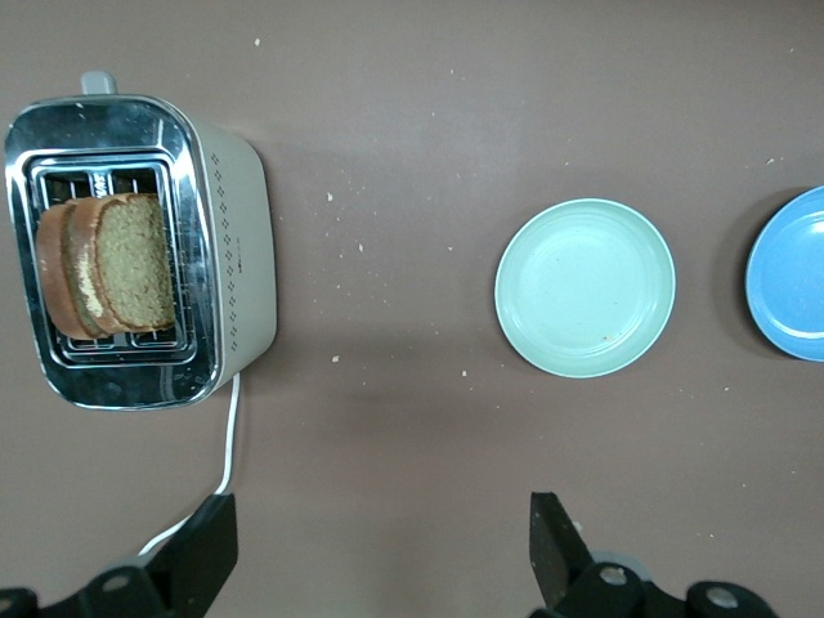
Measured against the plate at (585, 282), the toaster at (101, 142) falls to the left in the image.
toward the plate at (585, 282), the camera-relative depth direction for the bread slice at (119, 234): farther
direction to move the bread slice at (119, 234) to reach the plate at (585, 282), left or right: right
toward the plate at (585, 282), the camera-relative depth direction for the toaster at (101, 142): farther
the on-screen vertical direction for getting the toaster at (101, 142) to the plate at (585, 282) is down
